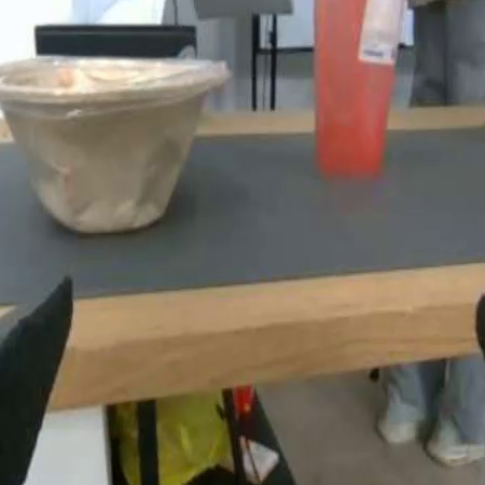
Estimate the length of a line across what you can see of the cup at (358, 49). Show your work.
Physical span ≈ 6.2 cm
Endpoints: (315, 49), (397, 49)
Span in pixels = 397 - 315 = 82 px
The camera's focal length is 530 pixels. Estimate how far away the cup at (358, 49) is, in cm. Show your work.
Distance from the camera = focal length · physical span / span in pixels = 530 · 6.2 / 82 = 40.1 cm
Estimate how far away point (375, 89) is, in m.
0.41
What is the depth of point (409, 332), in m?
0.24
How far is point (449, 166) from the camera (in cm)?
46.7
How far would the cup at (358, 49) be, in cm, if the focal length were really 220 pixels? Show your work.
Distance from the camera = focal length · physical span / span in pixels = 220 · 6.2 / 82 = 16.6 cm
